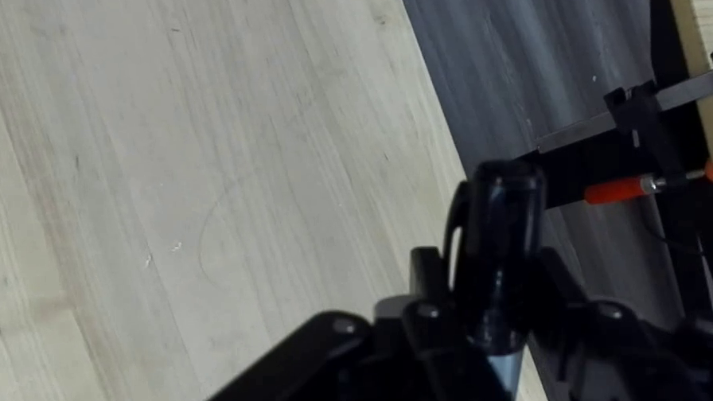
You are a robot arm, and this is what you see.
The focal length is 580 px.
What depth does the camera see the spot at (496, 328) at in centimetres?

About 15 cm.

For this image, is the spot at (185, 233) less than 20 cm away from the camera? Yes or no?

no

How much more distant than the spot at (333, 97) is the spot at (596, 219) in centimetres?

That's about 109 cm.

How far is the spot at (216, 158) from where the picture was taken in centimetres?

It's about 33 cm away.

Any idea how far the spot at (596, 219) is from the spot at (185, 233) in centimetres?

Around 133 cm, point to point.

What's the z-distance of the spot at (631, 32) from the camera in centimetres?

It's about 166 cm away.

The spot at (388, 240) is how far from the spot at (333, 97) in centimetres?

Approximately 9 cm.

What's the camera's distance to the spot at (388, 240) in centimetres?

Looks like 35 cm.

